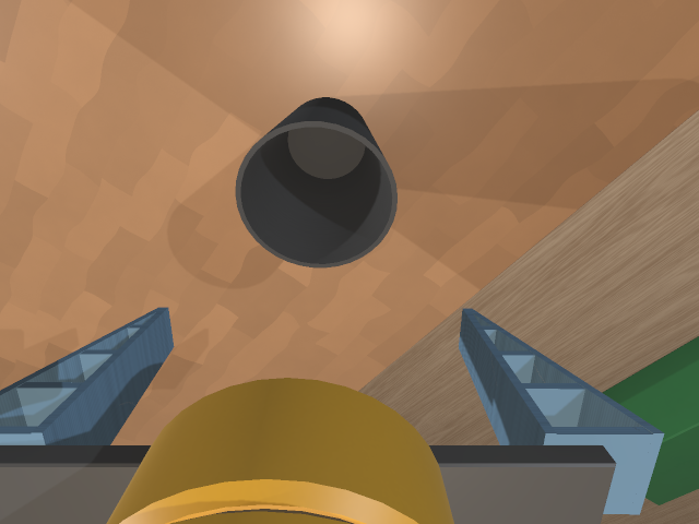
Query: Of the two, the cup at column 317, row 187 and the point at column 4, row 324, which is closest to the camera?
Result: the cup at column 317, row 187
Query: i need the depth for the point at column 208, row 377
Use metres. No need to be exact.
Result: 0.49 metres
Query: How far is the point at column 427, row 138 from where the picture was taken? Use metres. No need to be exact.
Result: 0.33 metres
Query: Do you think the point at column 52, row 150 or the point at column 522, row 44 is closer to the camera?
Result: the point at column 522, row 44
Query: Work out how far the point at column 615, row 235 is from the camera's viewpoint. Use metres. No need to be exact.
Result: 1.14 metres
Query: Estimate depth: the point at column 99, row 97. Use metres. No need to be exact.
Result: 0.32 metres
